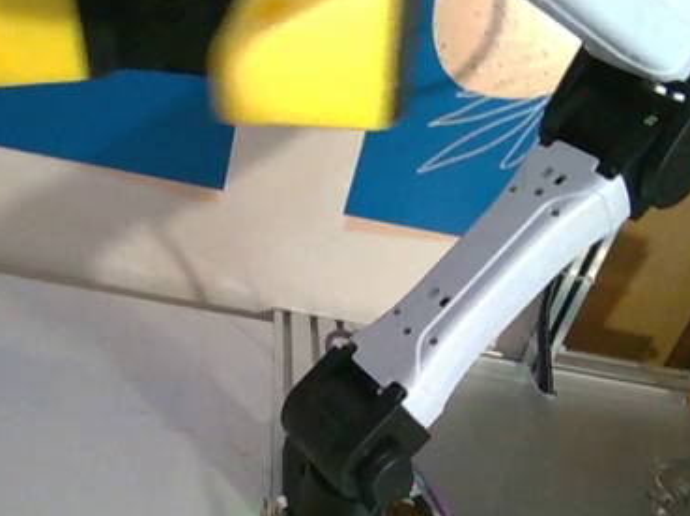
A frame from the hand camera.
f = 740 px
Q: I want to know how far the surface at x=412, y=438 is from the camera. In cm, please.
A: Maybe 46.0 centimetres.
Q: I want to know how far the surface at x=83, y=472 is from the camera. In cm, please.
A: Maybe 52.4 centimetres.
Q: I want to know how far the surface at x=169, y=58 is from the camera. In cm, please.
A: Maybe 21.0 centimetres.
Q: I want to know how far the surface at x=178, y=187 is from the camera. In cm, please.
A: Maybe 73.5 centimetres.
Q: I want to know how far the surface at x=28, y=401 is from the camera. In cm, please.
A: Maybe 57.6 centimetres.
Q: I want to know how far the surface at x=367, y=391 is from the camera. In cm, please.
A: Maybe 45.4 centimetres.
